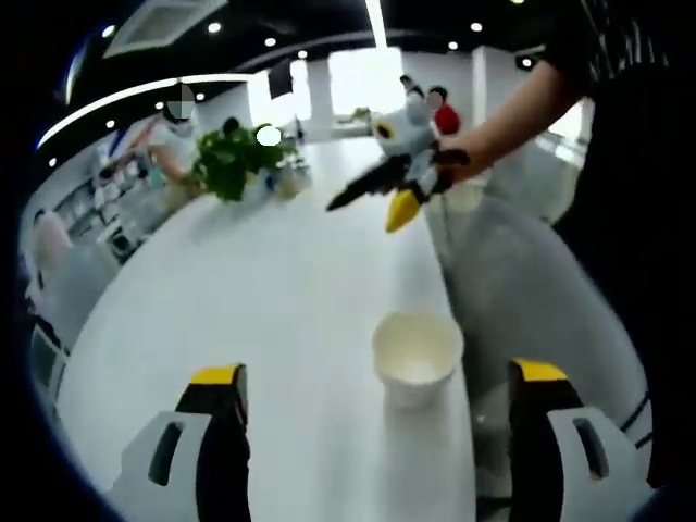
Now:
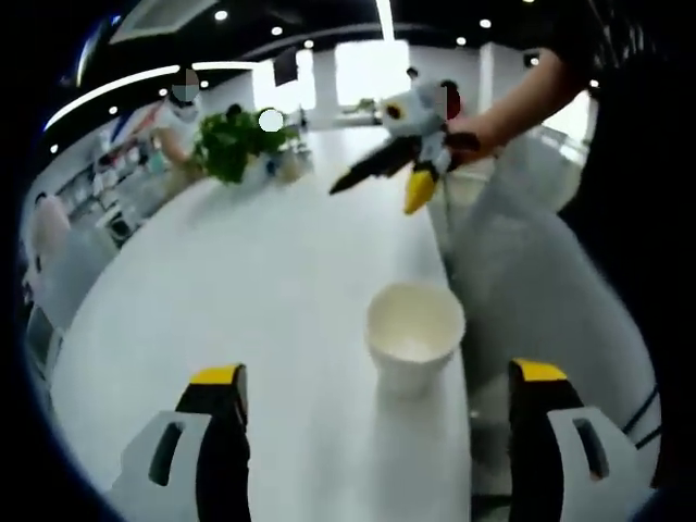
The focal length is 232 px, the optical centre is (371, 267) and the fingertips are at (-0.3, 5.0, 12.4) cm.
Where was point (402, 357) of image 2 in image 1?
[408, 381]
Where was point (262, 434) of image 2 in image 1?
[269, 441]
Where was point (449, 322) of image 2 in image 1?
[449, 345]
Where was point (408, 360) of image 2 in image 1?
[414, 383]
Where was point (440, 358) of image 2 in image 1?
[443, 377]
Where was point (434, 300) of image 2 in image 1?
[434, 326]
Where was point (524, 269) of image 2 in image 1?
[522, 281]
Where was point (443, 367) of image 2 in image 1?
[446, 382]
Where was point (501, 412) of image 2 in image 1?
[502, 419]
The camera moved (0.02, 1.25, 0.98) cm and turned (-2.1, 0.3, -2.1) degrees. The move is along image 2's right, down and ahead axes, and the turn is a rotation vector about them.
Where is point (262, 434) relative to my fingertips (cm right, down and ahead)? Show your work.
Same point in image 1: (269, 441)
Lens distortion: too large to triangulate
Depth ≈ 18.0 cm
Right of the camera ≈ -11.7 cm
Down from the camera ≈ 17.9 cm
Offset = (right, down, depth) − fingertips = (-11.7, 17.9, 18.0) − (-0.3, 5.0, 12.4) = (-11.4, 12.9, 5.6) cm
Is that point where the fingertips would close? no
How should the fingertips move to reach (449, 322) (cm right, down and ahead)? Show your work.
Same point in image 1: (449, 345)
Lens distortion: too large to triangulate
Depth ≈ 16.0 cm
Right of the camera ≈ 5.7 cm
Down from the camera ≈ 4.0 cm
Offset = (right, down, depth) − fingertips = (5.7, 4.0, 16.0) − (-0.3, 5.0, 12.4) = (6.0, -1.0, 3.6) cm
Is that point where the fingertips would close? no
